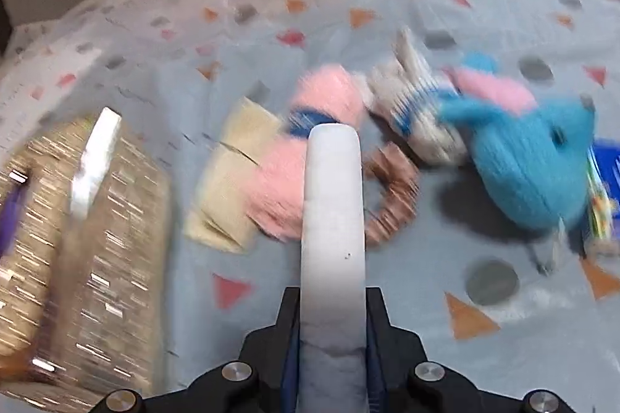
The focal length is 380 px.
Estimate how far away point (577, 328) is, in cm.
16.2
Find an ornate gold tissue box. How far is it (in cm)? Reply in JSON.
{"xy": [62, 266], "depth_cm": 13.7}
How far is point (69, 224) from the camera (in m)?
0.15
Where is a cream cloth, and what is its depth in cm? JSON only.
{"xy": [232, 180], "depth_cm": 23.5}
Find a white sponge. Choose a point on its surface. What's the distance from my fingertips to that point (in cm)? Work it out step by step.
Where the fingertips would meet: at (333, 302), depth ≈ 12.9 cm
White sponge: at (333, 223), depth ≈ 11.7 cm
Forward = object depth − fingertip depth = 11.7 − 12.9 = -1.2 cm
Right of the fingertips ≈ 0.0 cm
Down from the fingertips ≈ -2.8 cm
Straight-line distance = √(forward² + right² + down²) = √((-1.2)² + 0.0² + (-2.8)²) = 3.0 cm
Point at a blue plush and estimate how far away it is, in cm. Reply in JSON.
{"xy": [532, 155], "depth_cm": 15.7}
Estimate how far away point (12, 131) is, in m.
0.41
